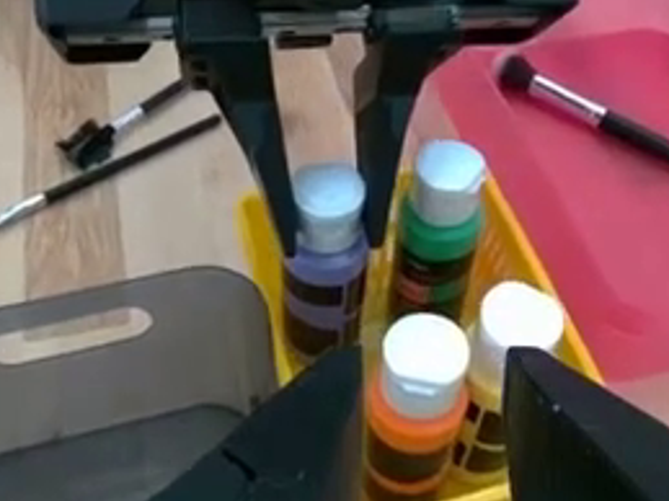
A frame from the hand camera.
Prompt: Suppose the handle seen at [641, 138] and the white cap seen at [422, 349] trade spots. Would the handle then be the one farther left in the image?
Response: yes

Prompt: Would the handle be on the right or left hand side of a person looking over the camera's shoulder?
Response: right

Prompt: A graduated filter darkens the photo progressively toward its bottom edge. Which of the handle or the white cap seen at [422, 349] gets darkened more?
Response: the white cap

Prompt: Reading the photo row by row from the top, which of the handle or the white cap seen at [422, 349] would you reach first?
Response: the handle

